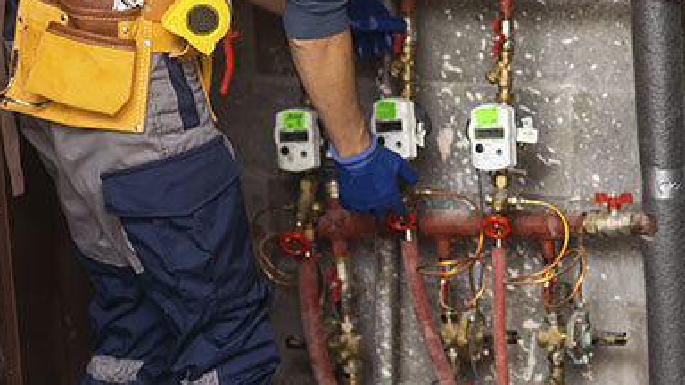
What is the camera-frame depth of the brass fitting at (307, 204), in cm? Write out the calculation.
Edge pixels: (314, 173), (307, 235)
True size across the line of sight ≈ 10.6 cm
Size in the image = √((314 − 307)² + (235 − 173)²) = 62 px
Focal length ≈ 1420 px
Distance from the camera = focal length × true size ÷ size in the image = 1420 × 10.6 ÷ 62 = 242.8 cm
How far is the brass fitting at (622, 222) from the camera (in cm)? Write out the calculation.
Edge pixels: (581, 223), (655, 224)
True size across the line of sight ≈ 11.8 cm
Size in the image = √((655 − 581)² + (224 − 223)²) = 74 px
Distance from the camera = focal length × true size ÷ size in the image = 1420 × 11.8 ÷ 74 = 226.4 cm
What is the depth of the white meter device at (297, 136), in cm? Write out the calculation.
Edge pixels: (297, 107), (297, 173)
True size across the line of sight ≈ 11.0 cm
Size in the image = 173 − 107 = 66 px
Distance from the camera = focal length × true size ÷ size in the image = 1420 × 11.0 ÷ 66 = 236.7 cm
